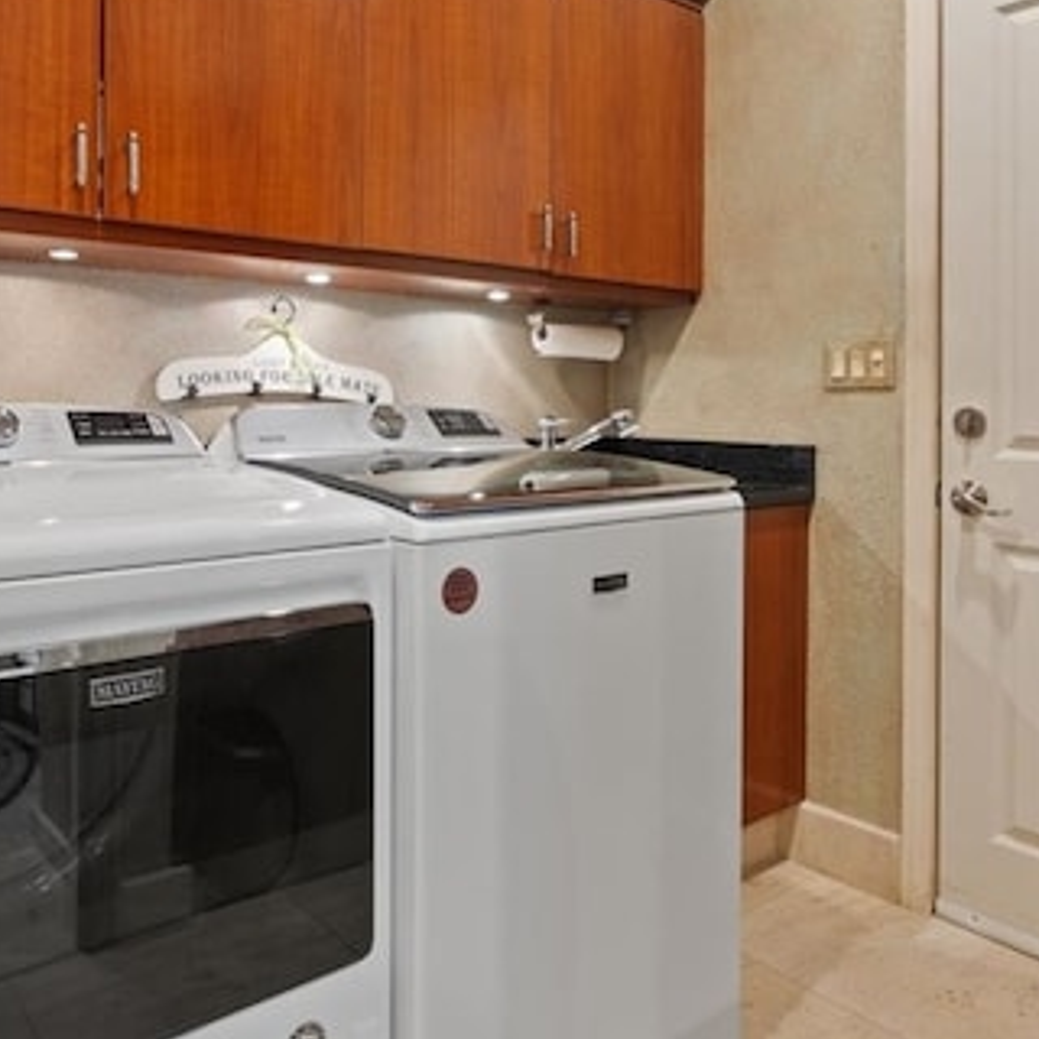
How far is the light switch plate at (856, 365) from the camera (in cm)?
214.8
